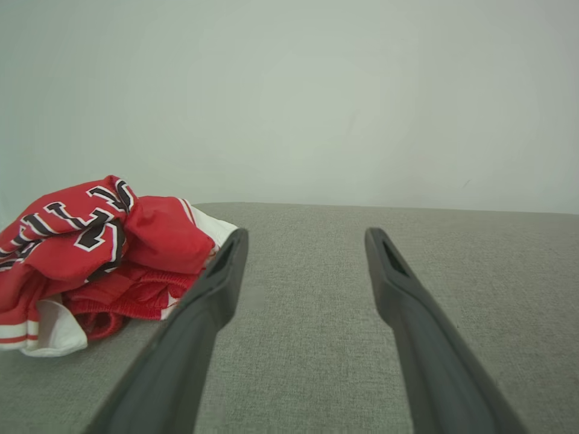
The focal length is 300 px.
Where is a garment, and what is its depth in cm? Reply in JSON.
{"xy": [105, 251], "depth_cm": 20.5}
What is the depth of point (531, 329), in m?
0.237
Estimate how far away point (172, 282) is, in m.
0.258
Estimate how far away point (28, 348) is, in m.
0.200
